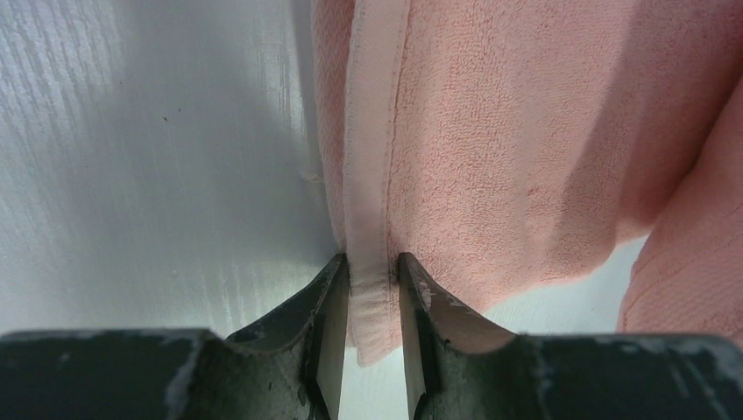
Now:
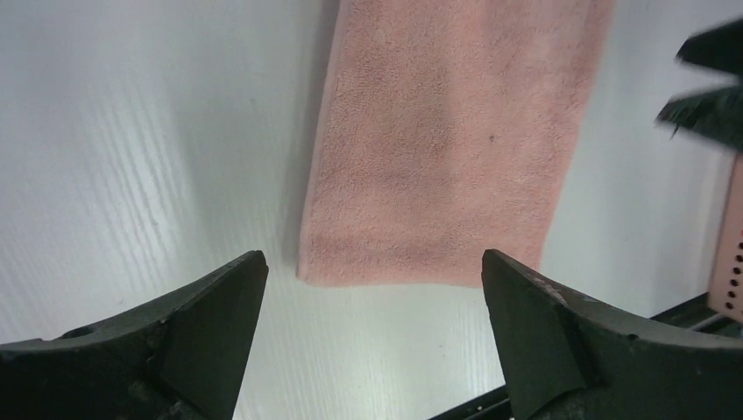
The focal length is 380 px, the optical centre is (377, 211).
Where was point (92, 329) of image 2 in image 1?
on the gripper
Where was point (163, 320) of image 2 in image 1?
on the gripper
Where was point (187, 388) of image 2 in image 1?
on the gripper
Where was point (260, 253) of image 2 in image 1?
on the gripper
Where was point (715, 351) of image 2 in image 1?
on the gripper
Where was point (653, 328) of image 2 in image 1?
on the gripper
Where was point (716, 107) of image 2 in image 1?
moved
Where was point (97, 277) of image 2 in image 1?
out of view
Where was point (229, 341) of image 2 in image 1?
on the gripper
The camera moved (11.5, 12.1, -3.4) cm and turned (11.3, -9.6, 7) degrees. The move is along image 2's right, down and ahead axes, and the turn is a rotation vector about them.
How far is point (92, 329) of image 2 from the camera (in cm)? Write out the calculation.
Same point in image 1: it moves with the camera, so can't triangulate
Depth ≈ 7.8 cm
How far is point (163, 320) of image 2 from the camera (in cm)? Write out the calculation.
Same point in image 1: it moves with the camera, so can't triangulate
Depth ≈ 8.1 cm
